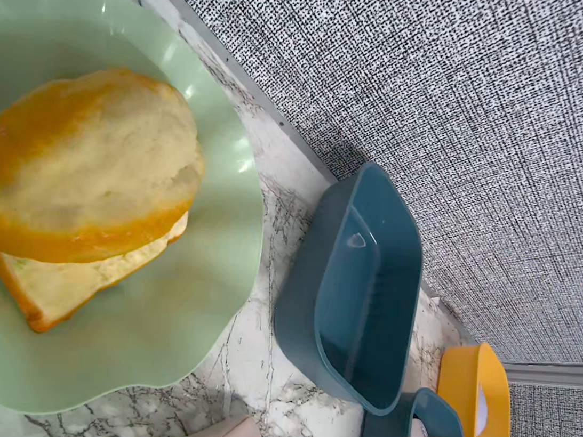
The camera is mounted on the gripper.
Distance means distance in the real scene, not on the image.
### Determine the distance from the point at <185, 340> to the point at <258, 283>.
Approximately 12.9 cm

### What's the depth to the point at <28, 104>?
Approximately 16.4 cm

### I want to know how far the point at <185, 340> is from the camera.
Approximately 22.0 cm

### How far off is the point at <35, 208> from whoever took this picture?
Approximately 15.5 cm

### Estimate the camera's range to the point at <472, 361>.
Approximately 55.5 cm

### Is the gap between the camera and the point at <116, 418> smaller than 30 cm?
Yes

